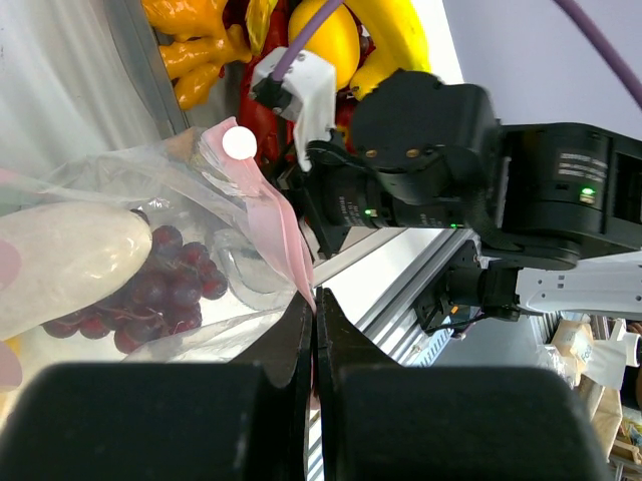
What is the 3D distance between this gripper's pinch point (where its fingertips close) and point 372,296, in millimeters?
400

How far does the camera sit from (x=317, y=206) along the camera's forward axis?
0.300m

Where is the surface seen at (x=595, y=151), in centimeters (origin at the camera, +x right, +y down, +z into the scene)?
(14.6, -5.0, 20.7)

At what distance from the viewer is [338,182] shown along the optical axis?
289 millimetres

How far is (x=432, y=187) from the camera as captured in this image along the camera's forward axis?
21.5cm

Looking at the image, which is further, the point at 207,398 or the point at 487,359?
the point at 487,359

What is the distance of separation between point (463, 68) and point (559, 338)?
709 millimetres

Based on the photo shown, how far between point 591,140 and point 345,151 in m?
0.152

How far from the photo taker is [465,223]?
251 mm

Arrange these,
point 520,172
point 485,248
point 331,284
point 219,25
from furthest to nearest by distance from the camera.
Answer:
point 331,284, point 219,25, point 485,248, point 520,172

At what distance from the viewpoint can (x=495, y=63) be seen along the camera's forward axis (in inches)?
28.33

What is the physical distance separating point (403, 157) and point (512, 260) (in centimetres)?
10.2

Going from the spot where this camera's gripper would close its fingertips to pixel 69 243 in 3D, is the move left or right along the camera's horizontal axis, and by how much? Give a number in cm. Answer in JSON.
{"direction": "left", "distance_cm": 12.7}

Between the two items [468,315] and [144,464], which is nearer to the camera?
[144,464]

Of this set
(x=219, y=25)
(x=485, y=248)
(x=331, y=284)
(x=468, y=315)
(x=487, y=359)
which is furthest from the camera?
(x=487, y=359)

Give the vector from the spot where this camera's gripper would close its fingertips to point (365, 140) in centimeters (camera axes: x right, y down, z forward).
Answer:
(2.4, -7.3, 5.4)

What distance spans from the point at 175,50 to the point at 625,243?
0.342 m

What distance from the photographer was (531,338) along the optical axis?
904 millimetres

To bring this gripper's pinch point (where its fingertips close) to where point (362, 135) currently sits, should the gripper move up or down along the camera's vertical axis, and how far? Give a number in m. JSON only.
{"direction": "up", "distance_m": 0.076}

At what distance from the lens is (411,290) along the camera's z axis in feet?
1.952

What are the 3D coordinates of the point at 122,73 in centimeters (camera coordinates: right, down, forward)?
(-16.8, -14.4, 32.5)

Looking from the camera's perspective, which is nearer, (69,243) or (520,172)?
(69,243)

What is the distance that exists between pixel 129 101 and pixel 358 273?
1.067 feet

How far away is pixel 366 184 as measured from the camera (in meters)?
0.277

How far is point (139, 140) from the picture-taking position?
13.23 inches

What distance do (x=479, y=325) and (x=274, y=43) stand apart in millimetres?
610

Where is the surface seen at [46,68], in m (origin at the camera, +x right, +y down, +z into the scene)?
(-0.208, -0.133, 0.292)
